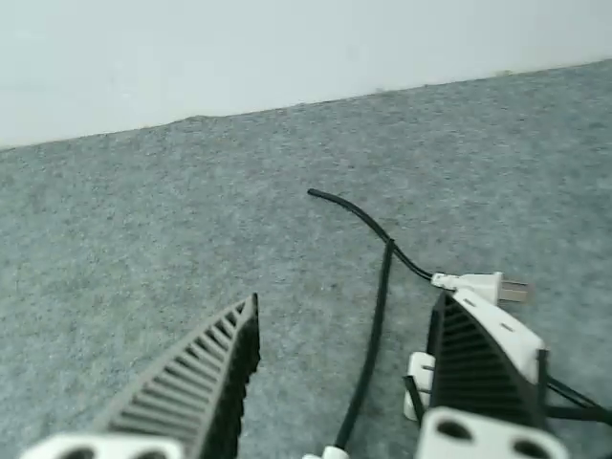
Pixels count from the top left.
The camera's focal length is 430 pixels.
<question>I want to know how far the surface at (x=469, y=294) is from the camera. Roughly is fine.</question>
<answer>approximately 10 inches</answer>
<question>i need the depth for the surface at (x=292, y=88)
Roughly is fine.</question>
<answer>approximately 16 inches</answer>
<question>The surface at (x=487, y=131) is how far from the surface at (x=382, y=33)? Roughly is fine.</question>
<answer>approximately 5 inches</answer>
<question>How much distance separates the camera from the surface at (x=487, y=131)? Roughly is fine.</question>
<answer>approximately 14 inches</answer>
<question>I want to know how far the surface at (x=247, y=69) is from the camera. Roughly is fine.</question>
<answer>approximately 15 inches</answer>
